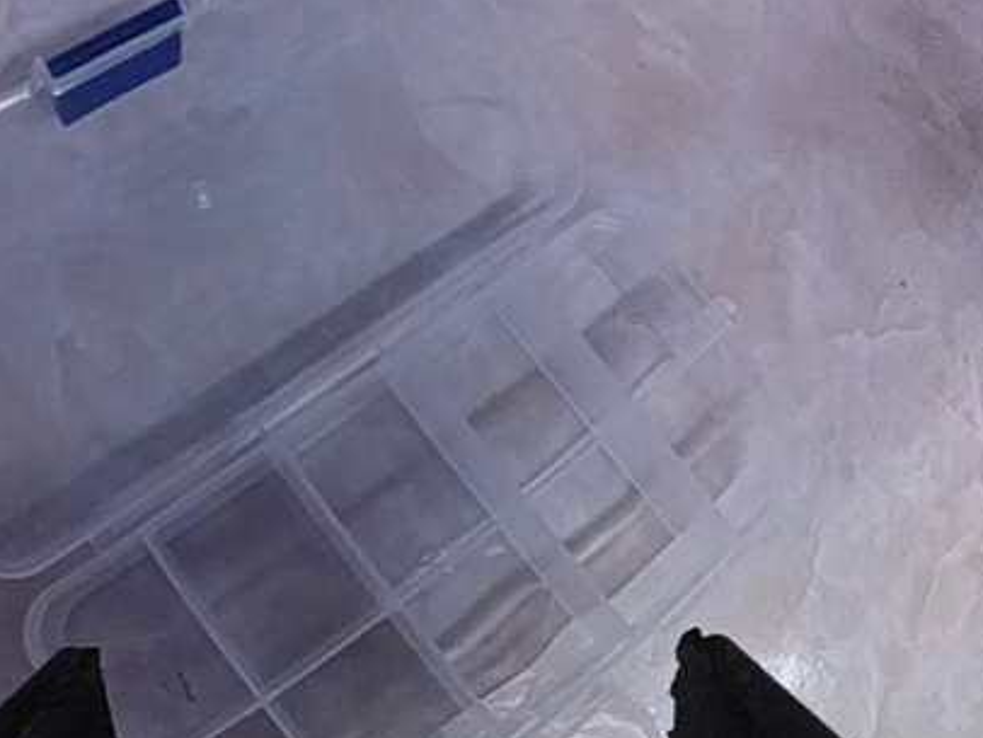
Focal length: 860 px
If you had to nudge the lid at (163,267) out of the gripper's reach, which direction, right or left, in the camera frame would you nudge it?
left
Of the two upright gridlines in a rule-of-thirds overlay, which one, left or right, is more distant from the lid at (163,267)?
right
